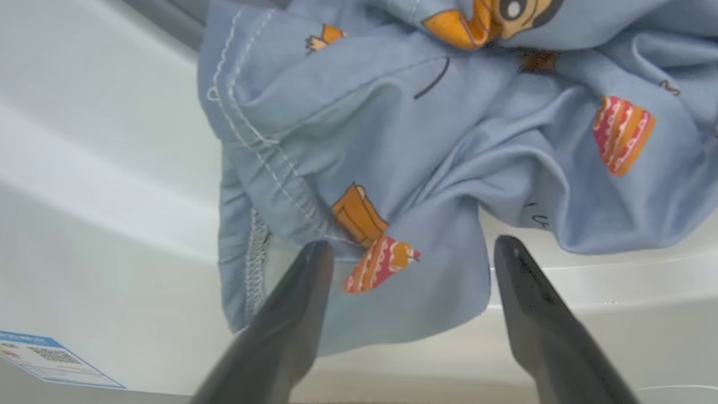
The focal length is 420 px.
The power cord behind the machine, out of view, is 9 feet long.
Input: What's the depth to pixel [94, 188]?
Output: 16.7 centimetres.
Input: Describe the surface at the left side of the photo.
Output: It is a smooth, glossy, curved white surface.
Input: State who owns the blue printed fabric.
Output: The photo can't show who owns the fabric.
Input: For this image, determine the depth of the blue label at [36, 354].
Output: 30.2 centimetres.
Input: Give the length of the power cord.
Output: 9 feet
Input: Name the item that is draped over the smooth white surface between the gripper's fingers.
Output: Fabric
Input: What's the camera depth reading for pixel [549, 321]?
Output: 7.3 centimetres.
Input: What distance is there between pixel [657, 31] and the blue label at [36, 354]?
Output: 38.1 centimetres.
